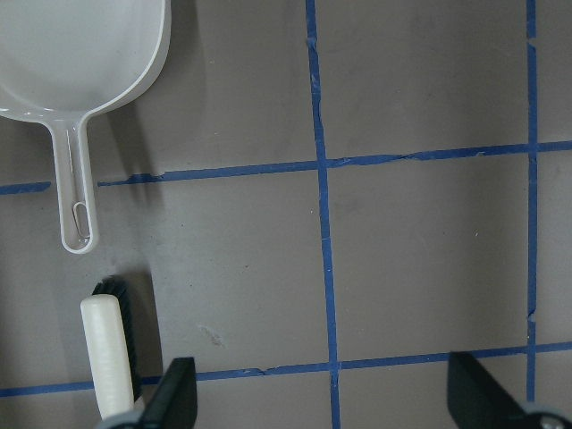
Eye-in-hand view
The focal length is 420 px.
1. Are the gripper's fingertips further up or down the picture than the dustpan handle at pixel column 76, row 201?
Down.
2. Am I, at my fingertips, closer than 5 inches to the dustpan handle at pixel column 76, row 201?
Nope.
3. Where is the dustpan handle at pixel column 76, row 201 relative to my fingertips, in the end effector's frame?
8.4 inches left, 1.7 inches up, 9.4 inches forward.
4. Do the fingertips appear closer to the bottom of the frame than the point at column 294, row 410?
Nope.
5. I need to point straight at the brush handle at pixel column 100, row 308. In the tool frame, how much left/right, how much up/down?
8.0 inches left, 2.6 inches down.
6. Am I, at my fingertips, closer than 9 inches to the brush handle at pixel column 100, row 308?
Nope.
